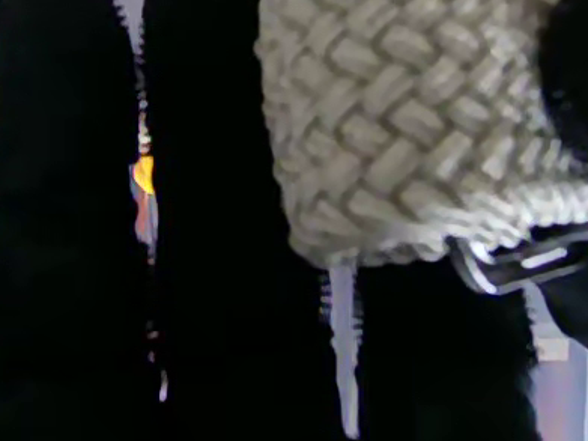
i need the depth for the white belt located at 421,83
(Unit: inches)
approx. 3.1 in
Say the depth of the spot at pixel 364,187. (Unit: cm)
approx. 8.1 cm
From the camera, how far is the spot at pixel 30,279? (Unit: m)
approx. 0.091 m
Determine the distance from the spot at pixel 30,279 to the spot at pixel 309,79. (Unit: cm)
approx. 3.8 cm
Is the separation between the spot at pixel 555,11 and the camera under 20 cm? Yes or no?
yes
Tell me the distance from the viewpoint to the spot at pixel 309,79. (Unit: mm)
approx. 83 mm
